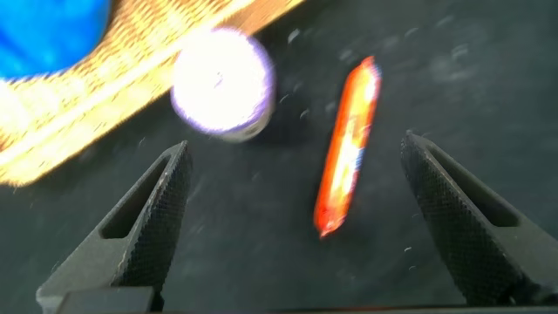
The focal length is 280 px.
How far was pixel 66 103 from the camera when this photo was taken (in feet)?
0.886

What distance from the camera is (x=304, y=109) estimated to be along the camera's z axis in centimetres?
29.0

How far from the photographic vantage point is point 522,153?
0.990ft

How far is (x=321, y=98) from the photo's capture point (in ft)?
0.953

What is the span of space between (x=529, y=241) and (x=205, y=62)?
0.538 feet

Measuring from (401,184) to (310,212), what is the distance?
0.101 meters

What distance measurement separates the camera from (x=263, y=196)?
28.9 cm

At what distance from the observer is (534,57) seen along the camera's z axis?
0.301 m

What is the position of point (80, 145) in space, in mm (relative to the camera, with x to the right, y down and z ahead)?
(-188, -10, 272)

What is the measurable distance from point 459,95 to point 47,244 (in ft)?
1.485

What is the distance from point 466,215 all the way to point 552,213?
1.092ft

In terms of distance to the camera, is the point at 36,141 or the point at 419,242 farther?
the point at 419,242

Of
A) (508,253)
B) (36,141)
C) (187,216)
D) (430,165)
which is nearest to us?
(508,253)

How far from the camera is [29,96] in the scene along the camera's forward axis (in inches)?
10.54

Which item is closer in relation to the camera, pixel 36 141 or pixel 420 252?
pixel 36 141

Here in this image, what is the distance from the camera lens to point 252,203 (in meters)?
0.289

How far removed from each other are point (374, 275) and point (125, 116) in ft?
0.991

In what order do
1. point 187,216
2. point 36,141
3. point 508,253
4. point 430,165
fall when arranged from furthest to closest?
1. point 187,216
2. point 36,141
3. point 430,165
4. point 508,253

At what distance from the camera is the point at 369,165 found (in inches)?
11.59

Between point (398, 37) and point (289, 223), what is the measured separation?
0.736ft

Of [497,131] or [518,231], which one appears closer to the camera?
[518,231]

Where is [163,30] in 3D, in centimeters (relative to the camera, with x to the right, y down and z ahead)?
(-10.7, -12.2, 27.3)

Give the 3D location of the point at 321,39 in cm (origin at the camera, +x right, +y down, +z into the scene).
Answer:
(4.9, -12.0, 28.9)
